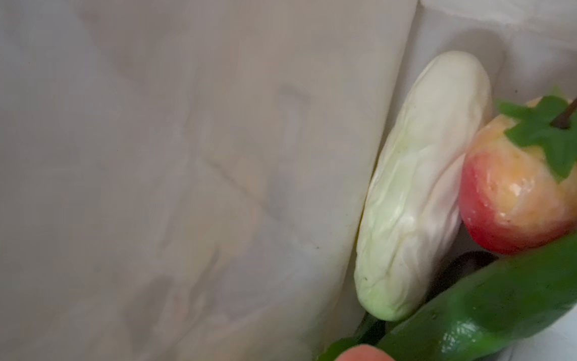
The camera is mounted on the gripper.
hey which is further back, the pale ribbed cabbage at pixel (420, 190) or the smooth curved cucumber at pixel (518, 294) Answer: the pale ribbed cabbage
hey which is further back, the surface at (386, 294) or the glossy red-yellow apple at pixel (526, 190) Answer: the surface at (386, 294)
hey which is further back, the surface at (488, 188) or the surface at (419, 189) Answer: the surface at (419, 189)
